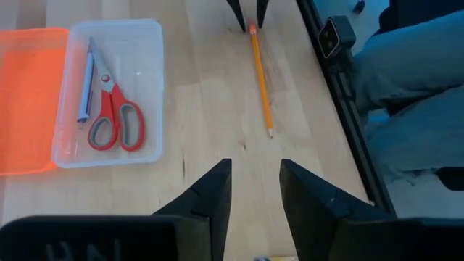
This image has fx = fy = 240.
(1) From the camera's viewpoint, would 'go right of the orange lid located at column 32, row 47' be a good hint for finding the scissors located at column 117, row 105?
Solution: Yes.
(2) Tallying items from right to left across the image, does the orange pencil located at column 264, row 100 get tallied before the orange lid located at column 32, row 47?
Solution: Yes.
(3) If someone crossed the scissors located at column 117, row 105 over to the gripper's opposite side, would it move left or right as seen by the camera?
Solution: Right.
